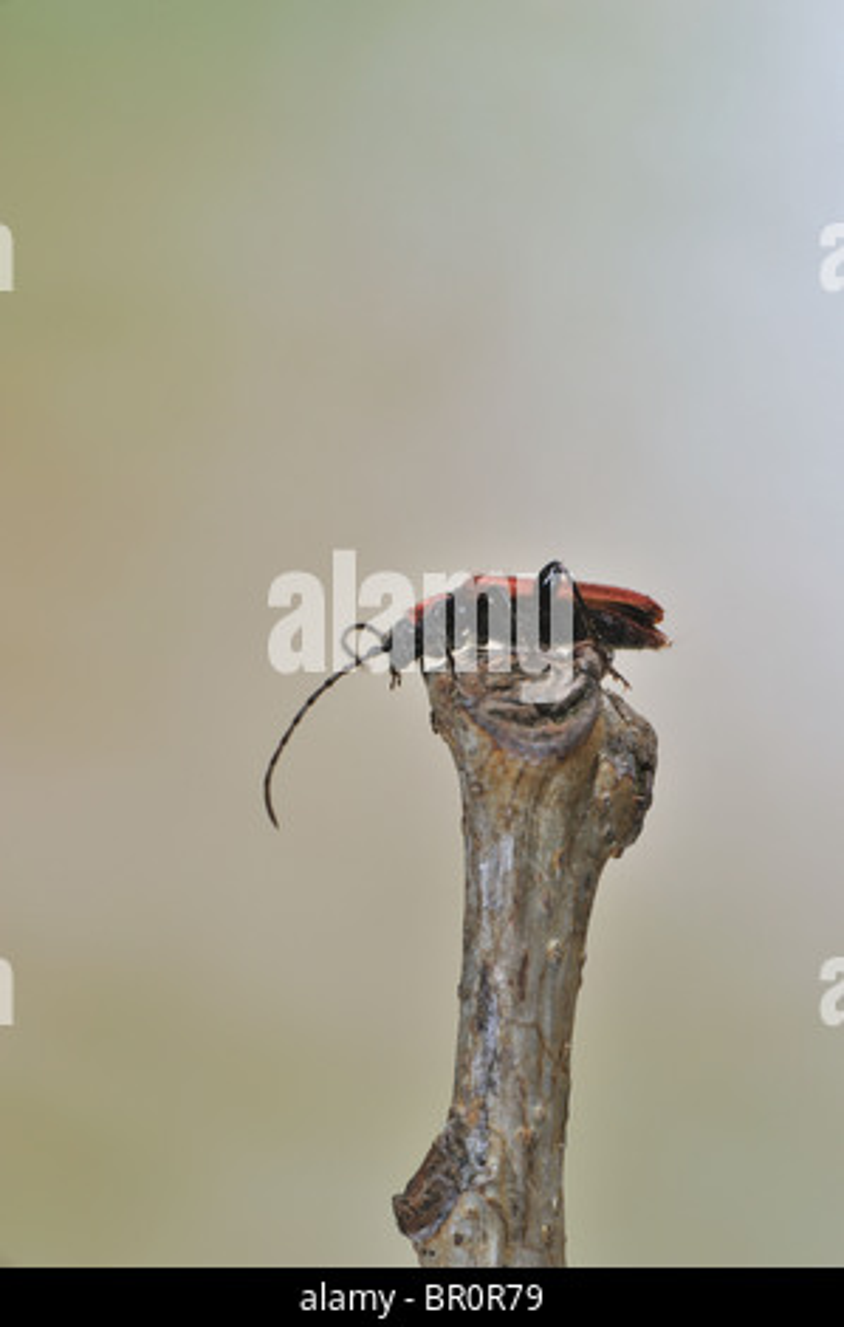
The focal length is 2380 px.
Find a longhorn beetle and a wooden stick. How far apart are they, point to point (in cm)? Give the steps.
Longhorn beetle: pixel (481, 622), depth ≈ 12.5 cm
Wooden stick: pixel (523, 952), depth ≈ 11.8 cm
Difference in the image plane ≈ 1.7 cm
Depth difference = 12.5 − 11.8 = 0.7 cm
Distance = √(difference in the image plane² + depth difference²) = √(1.7² + 0.7²) = 1.8 cm
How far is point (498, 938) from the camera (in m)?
0.118
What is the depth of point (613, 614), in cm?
12.6
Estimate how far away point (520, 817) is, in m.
0.118
